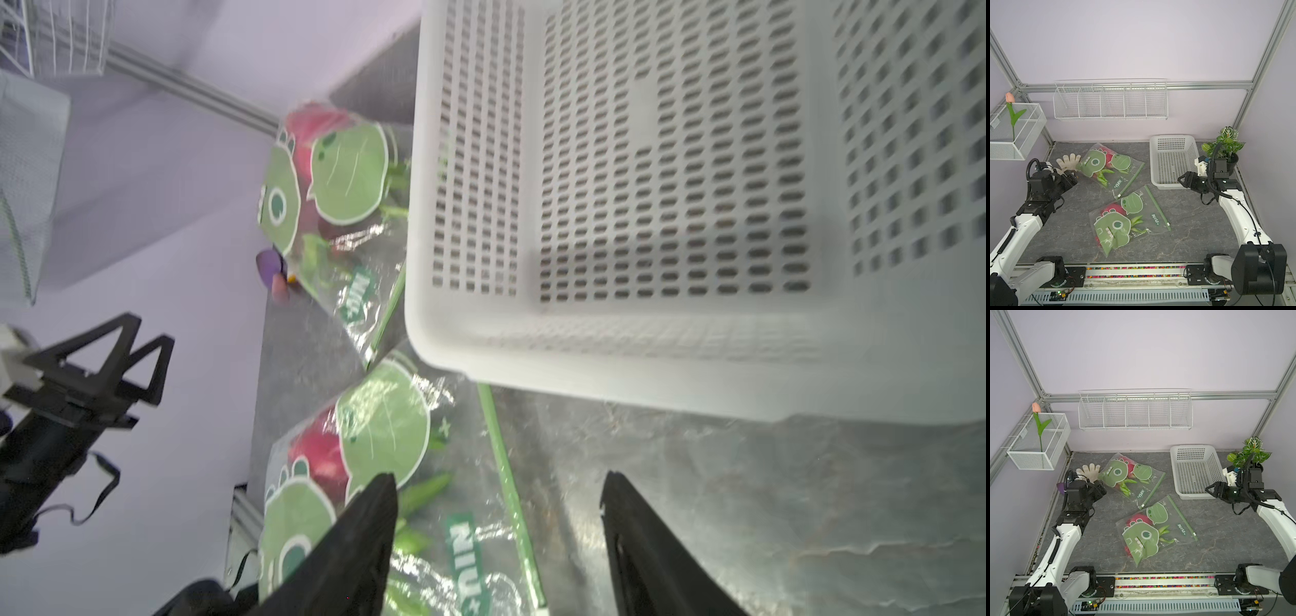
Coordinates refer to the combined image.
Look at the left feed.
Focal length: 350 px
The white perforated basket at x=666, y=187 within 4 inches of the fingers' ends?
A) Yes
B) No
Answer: B)
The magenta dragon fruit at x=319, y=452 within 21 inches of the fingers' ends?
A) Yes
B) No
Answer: A)
